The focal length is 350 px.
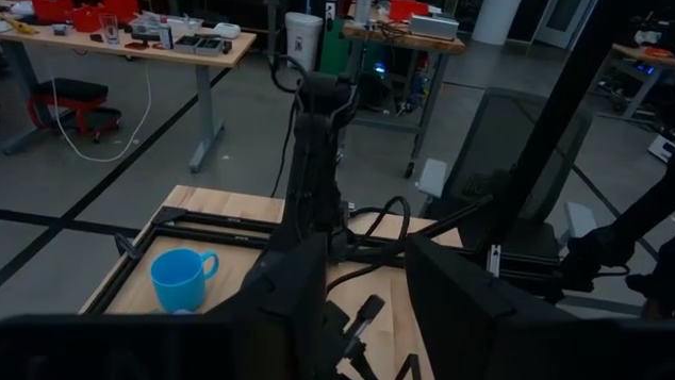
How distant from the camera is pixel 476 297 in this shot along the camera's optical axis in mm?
65

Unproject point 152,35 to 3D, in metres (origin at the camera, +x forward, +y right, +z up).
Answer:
(2.347, -1.257, 1.050)

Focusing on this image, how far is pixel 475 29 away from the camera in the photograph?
5.895 m

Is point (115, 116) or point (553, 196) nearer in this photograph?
point (553, 196)

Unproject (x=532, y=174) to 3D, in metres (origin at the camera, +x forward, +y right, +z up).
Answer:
(0.609, 0.349, 0.028)

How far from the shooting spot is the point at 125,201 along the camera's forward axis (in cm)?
214.5

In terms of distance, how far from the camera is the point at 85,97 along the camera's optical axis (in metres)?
2.539

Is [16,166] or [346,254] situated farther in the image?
[16,166]

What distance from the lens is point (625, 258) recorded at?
708 mm

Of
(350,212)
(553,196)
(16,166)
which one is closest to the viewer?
(350,212)

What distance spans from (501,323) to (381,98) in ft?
12.148

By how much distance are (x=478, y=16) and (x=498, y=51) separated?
0.695 m

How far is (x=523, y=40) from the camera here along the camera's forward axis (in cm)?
631.7

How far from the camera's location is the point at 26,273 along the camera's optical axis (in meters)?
1.627

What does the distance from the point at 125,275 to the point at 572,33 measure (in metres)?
7.480

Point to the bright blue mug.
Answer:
(181, 280)

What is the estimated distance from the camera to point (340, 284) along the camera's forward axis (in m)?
0.741

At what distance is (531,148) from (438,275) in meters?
0.602
